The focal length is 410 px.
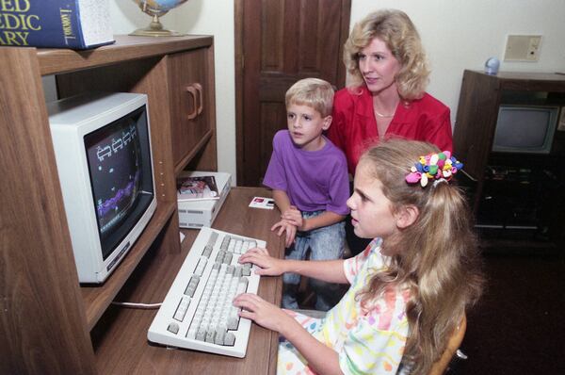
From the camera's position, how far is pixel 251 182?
2873 mm

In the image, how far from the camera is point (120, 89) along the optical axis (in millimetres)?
1082

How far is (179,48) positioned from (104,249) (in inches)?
25.5

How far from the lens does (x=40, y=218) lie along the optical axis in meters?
0.61

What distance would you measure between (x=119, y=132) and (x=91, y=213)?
0.23m

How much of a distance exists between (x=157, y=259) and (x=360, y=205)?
639 millimetres

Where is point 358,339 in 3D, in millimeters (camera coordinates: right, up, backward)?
(160, -320, -856)

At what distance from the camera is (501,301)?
2.27 metres

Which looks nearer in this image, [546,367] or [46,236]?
[46,236]

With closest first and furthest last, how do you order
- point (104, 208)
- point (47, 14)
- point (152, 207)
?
point (47, 14) → point (104, 208) → point (152, 207)

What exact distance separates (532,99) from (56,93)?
262 cm

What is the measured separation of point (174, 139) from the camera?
3.92ft

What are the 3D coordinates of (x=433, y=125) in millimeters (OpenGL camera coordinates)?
(597, 243, -1604)

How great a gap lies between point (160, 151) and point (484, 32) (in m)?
2.30

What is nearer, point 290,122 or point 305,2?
point 290,122

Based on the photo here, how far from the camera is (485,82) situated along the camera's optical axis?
7.79 feet

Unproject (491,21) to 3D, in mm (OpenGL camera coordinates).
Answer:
(1288, 1026, -2510)

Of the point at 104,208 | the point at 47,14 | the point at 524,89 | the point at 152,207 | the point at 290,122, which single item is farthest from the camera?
the point at 524,89

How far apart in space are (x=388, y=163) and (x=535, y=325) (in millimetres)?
1735

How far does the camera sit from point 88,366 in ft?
2.38

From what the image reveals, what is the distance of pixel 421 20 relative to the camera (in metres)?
2.50

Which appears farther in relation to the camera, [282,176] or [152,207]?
[282,176]

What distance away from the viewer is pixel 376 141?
1.09 meters
